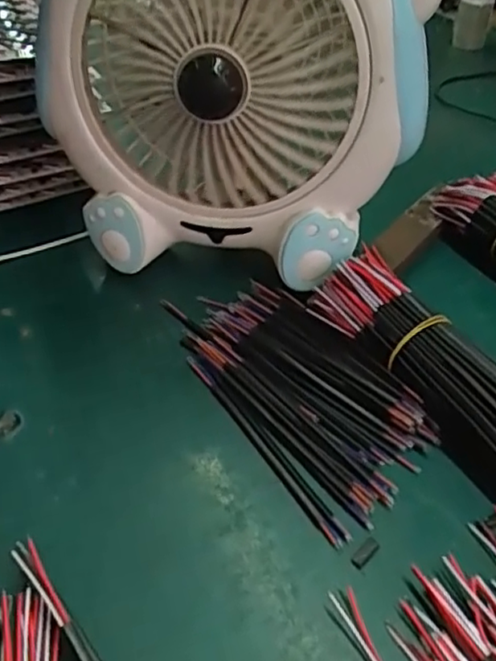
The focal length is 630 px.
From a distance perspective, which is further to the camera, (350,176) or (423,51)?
(350,176)

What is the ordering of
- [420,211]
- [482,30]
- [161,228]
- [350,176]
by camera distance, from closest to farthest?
1. [350,176]
2. [161,228]
3. [420,211]
4. [482,30]

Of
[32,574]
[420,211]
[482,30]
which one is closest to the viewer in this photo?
[32,574]

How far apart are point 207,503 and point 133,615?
6.2cm

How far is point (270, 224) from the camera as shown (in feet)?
1.40

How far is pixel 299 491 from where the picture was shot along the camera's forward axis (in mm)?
334

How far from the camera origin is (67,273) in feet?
1.53

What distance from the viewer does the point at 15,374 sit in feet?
1.28

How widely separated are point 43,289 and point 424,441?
0.28 m

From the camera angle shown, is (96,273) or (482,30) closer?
(96,273)

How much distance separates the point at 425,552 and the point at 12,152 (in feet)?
1.39

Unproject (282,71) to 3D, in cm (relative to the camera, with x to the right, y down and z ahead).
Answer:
(2.0, -15.1, 35.5)

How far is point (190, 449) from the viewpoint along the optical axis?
35.2cm

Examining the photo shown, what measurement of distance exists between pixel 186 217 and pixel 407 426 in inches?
7.93

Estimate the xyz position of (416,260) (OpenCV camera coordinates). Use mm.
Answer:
(127, -54, 472)

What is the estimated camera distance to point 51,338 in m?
0.42

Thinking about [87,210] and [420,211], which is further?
[420,211]

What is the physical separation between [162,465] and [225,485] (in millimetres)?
36

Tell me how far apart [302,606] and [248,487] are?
64 mm

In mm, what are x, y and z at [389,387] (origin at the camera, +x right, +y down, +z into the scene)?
(81, 32, 367)

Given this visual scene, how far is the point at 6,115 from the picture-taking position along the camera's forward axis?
1.584 feet

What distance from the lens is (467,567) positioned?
0.999 feet

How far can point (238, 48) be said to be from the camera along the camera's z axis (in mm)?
359
